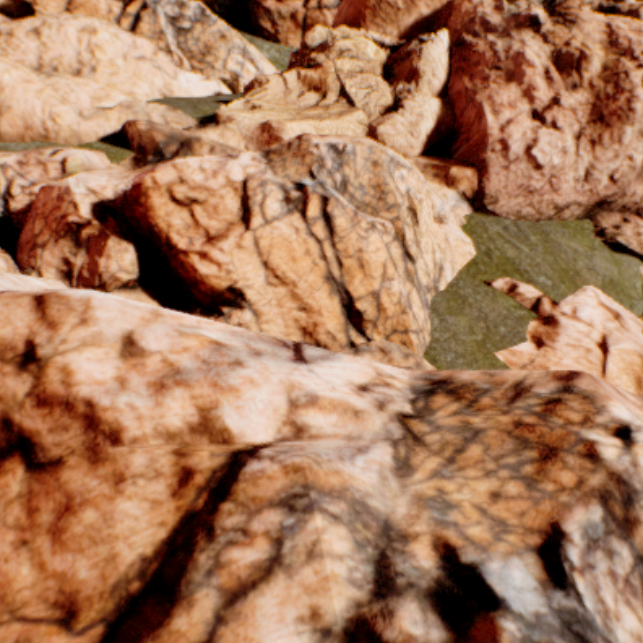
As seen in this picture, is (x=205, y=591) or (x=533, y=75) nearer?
(x=205, y=591)

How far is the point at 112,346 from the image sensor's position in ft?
15.2

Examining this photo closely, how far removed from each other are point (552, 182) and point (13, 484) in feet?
45.4

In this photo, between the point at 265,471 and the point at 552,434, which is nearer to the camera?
the point at 265,471

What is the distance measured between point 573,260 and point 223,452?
11881mm

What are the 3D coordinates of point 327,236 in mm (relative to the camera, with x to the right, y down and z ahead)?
(152, -1551, 9829)

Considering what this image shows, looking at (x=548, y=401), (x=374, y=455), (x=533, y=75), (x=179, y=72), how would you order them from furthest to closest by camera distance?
1. (x=179, y=72)
2. (x=533, y=75)
3. (x=548, y=401)
4. (x=374, y=455)

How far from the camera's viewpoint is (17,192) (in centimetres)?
1144

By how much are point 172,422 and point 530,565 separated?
9.83ft

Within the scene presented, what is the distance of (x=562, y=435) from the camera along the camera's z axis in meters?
4.31

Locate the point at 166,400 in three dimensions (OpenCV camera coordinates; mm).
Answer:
(-1280, 679, 4507)

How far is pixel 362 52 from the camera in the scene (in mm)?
16488

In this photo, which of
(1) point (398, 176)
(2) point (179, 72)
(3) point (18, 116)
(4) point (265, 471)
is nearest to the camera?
(4) point (265, 471)

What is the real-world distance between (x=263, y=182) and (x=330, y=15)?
220 feet

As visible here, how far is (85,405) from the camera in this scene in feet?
14.5

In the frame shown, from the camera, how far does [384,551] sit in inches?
141

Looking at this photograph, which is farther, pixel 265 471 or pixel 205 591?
pixel 265 471

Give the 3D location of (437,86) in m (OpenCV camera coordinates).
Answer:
(3.59, -7.06, 15.99)

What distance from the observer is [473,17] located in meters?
16.8

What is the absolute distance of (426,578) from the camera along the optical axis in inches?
132

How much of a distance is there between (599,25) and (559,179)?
18.5ft

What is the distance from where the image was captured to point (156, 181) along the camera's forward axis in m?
9.40

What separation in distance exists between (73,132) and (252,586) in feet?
41.4
